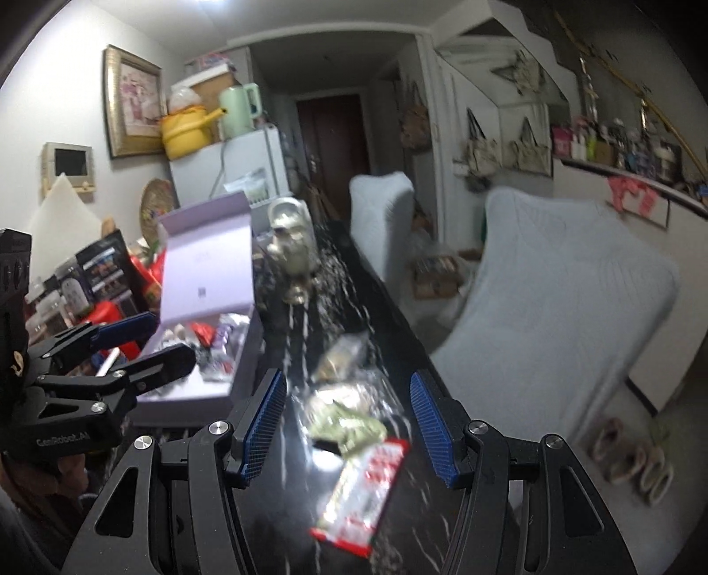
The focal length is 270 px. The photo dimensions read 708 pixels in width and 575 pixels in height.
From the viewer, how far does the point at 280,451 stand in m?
0.28

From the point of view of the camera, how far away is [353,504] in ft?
0.69

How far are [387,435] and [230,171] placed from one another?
1.14m

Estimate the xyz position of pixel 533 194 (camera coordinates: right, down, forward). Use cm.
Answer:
(144.4, -83.8, 165.1)

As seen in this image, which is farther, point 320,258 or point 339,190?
point 339,190

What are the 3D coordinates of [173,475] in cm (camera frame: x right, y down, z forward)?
(-5.7, 5.7, 6.2)

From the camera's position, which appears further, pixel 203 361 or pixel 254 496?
pixel 203 361

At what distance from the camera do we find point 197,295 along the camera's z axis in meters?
0.49

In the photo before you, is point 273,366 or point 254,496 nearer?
point 254,496

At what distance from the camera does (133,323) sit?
163 mm

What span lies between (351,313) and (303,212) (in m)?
0.29

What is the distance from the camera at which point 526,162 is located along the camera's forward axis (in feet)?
5.71

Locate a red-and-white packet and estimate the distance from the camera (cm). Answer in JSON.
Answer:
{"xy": [367, 491], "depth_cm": 22.0}

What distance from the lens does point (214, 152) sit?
36.78 inches

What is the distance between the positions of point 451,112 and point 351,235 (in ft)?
4.89

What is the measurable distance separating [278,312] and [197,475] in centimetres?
51.7

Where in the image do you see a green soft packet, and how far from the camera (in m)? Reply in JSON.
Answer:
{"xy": [350, 425], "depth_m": 0.287}

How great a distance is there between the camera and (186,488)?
0.23 metres

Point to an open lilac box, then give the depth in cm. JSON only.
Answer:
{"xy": [208, 270], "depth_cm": 50.7}

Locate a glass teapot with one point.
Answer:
(292, 248)

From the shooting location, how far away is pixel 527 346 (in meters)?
0.42
